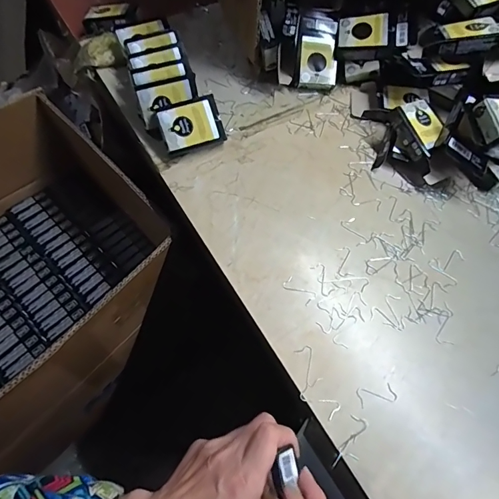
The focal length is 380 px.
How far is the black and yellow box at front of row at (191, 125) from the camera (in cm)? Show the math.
Opposite edges: (161, 135), (219, 116)
Real size: about 7.3 cm
Size in pixels = sqrt((219 - 161)^2 + (135 - 116)^2) = 61 px
Depth = focal length * real size / size in pixels = 380 * 7.3 / 61 = 45.5 cm
